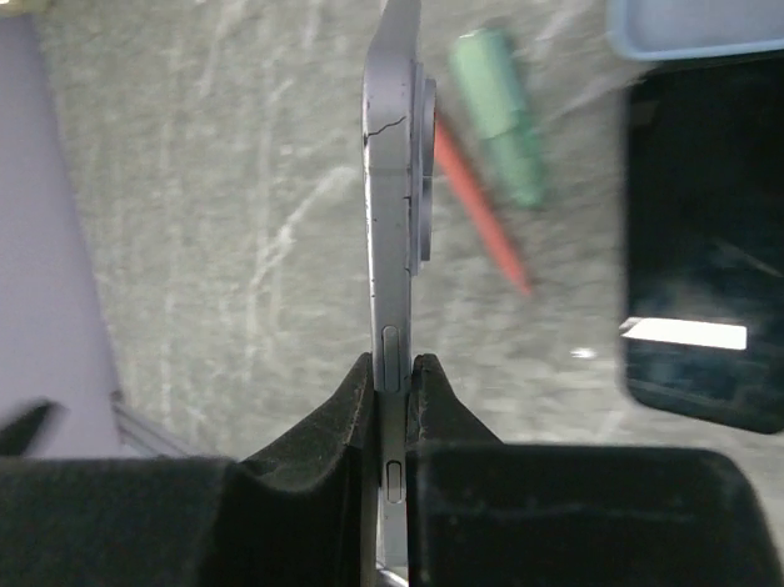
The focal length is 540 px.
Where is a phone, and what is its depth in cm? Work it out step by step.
Position in the image: (728, 116)
Endpoints: (702, 419), (731, 59)
Size in pixels = sqrt((731 - 702)**2 + (419 - 59)**2) = 361 px
Actual size ~ 14.5 cm
Depth = focal length * actual size / size in pixels = 540 * 14.5 / 361 = 21.7 cm
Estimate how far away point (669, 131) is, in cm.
21.2
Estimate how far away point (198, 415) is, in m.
0.58
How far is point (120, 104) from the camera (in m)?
0.50
